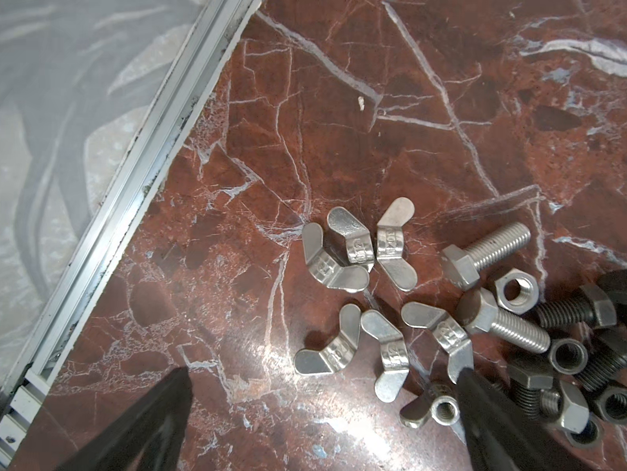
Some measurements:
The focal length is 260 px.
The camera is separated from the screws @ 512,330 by 0.15 m.
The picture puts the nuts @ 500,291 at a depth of 0.15 m.
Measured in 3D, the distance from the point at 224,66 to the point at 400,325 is 0.21 m.
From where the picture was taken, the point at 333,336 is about 0.18 m away.
